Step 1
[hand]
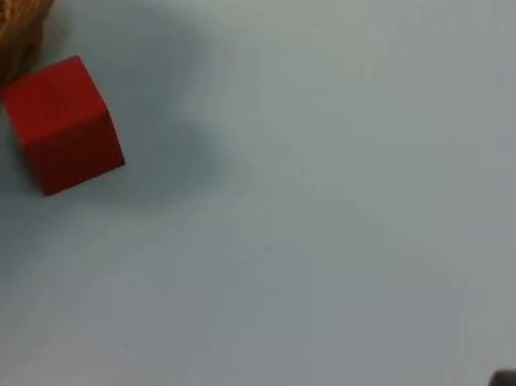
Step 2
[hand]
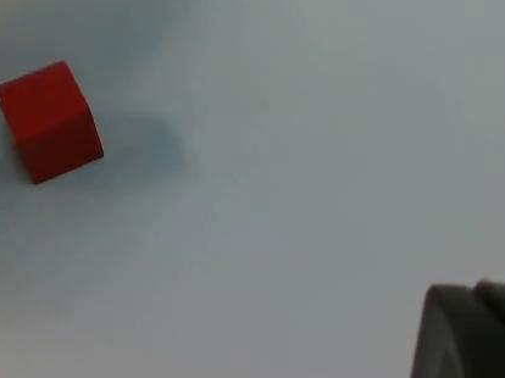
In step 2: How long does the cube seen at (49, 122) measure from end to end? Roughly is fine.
Approx. 0.07 meters
